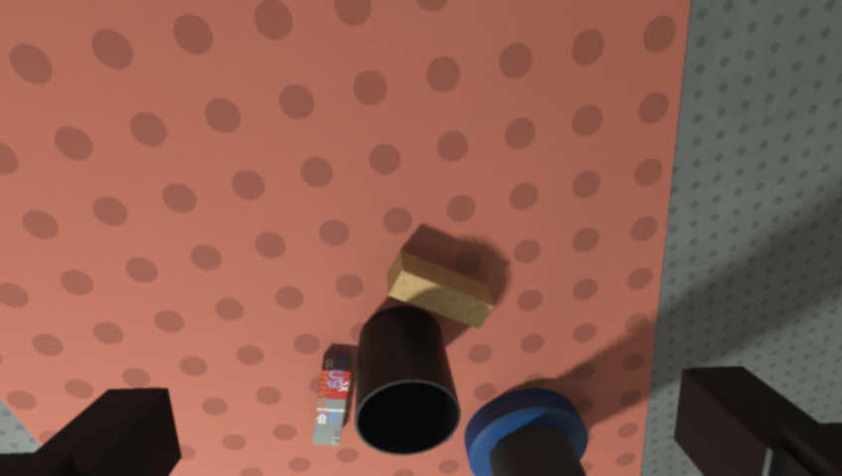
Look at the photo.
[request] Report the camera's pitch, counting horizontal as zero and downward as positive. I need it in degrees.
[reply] 63
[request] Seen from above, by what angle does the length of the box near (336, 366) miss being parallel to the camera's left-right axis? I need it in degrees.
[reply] 79
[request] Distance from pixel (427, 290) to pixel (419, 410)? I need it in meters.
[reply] 0.079
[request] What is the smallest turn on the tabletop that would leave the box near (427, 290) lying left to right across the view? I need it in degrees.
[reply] 28
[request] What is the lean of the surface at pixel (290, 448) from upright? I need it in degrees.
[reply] 90
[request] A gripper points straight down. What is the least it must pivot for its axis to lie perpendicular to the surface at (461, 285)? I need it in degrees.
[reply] 90
